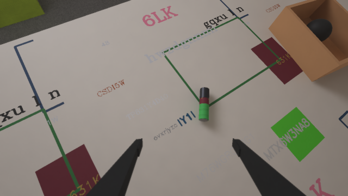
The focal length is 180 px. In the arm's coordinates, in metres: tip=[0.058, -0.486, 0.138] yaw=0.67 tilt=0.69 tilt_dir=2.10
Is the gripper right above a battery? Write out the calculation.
Battery: pixel (204, 104)
Going straight down, the gripper lands at: (173, 155)
Error right in the picture ≈ 0.042 m
Error up in the picture ≈ 0.070 m
Picture right, in the arm's axes = (cos(yaw), sin(yaw)) = (cos(0.67), sin(0.67)) = (0.784, 0.621)
Picture up, in the arm's axes = (-sin(yaw), cos(yaw)) = (-0.621, 0.784)
Move = error right × picture right + error up × picture up = 0.042 × (0.784, 0.621) + 0.070 × (-0.621, 0.784) = (-0.011, 0.081) m
Goal = tip + move = (0.058, -0.486) + (-0.011, 0.081) = (0.047, -0.405) m
Distance to move = √((-0.011)² + 0.081²) = 0.082 m
Lined up (within 0.02 m)? 0.082 ≥ 0.02, so no
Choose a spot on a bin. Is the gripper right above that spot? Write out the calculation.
Bin: pixel (307, 42)
Going straight down, the gripper lands at: (173, 155)
Error right in the picture ≈ 0.220 m
Error up in the picture ≈ 0.181 m
Picture right, in the arm's axes = (cos(yaw), sin(yaw)) = (cos(0.67), sin(0.67)) = (0.784, 0.621)
Picture up, in the arm's axes = (-sin(yaw), cos(yaw)) = (-0.621, 0.784)
Move = error right × picture right + error up × picture up = 0.220 × (0.784, 0.621) + 0.181 × (-0.621, 0.784) = (0.060, 0.279) m
Goal = tip + move = (0.058, -0.486) + (0.060, 0.279) = (0.118, -0.207) m
Distance to move = √(0.060² + 0.279²) = 0.285 m
Lined up (within 0.02 m)? 0.285 ≥ 0.02, so no
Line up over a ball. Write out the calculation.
Ball: pixel (321, 28)
Going straight down, the gripper lands at: (173, 155)
Error right in the picture ≈ 0.255 m
Error up in the picture ≈ 0.214 m
Picture right, in the arm's axes = (cos(yaw), sin(yaw)) = (cos(0.67), sin(0.67)) = (0.784, 0.621)
Picture up, in the arm's axes = (-sin(yaw), cos(yaw)) = (-0.621, 0.784)
Move = error right × picture right + error up × picture up = 0.255 × (0.784, 0.621) + 0.214 × (-0.621, 0.784) = (0.067, 0.326) m
Goal = tip + move = (0.058, -0.486) + (0.067, 0.326) = (0.125, -0.160) m
Distance to move = √(0.067² + 0.326²) = 0.333 m
Lined up before moving (within 0.02 m)? 0.333 ≥ 0.02, so no
